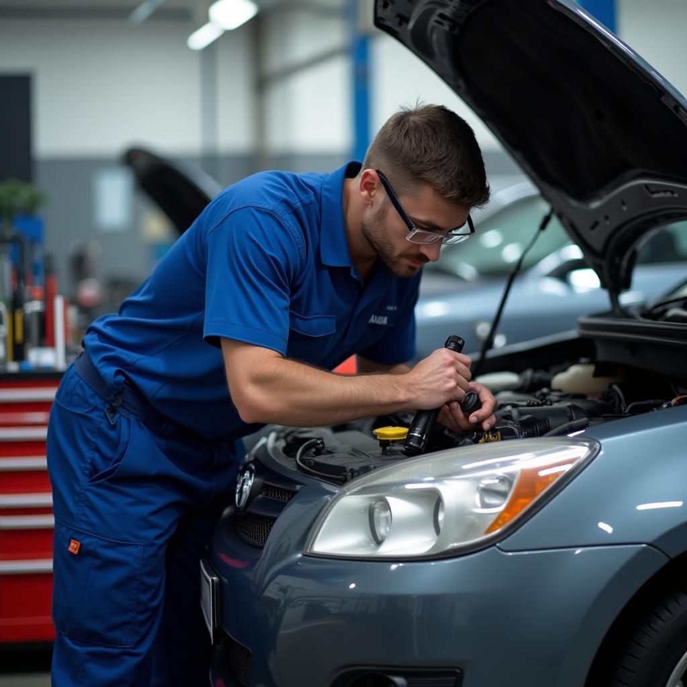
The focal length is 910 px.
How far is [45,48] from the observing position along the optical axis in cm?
1379

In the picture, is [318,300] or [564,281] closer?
[318,300]

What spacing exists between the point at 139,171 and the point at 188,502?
2003mm

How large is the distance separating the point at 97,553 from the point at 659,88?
54.5 inches

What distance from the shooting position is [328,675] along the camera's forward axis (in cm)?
140

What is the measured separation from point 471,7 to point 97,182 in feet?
42.3

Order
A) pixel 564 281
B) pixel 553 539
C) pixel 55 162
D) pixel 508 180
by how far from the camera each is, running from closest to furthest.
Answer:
pixel 553 539 → pixel 564 281 → pixel 508 180 → pixel 55 162

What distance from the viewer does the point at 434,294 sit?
4637mm

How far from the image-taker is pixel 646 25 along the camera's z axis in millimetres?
7535

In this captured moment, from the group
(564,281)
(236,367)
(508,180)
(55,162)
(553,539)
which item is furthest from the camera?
(55,162)

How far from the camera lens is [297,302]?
178 cm

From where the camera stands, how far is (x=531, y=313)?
4469 mm

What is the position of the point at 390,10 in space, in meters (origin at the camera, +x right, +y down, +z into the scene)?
(0.11, -0.75, 2.05)

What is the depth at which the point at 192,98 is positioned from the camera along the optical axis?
14328mm

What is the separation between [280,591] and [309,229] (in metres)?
0.69

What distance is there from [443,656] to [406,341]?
100 centimetres

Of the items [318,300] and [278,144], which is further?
[278,144]

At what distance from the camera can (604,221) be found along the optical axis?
2.29 m

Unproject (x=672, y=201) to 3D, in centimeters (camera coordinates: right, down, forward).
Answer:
(74, -32, 203)

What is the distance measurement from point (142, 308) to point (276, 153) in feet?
41.8

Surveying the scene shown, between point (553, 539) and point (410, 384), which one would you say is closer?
point (553, 539)

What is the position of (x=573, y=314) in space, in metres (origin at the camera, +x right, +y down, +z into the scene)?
(1.14, -0.14, 4.50)

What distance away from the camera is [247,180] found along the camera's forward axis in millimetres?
1740
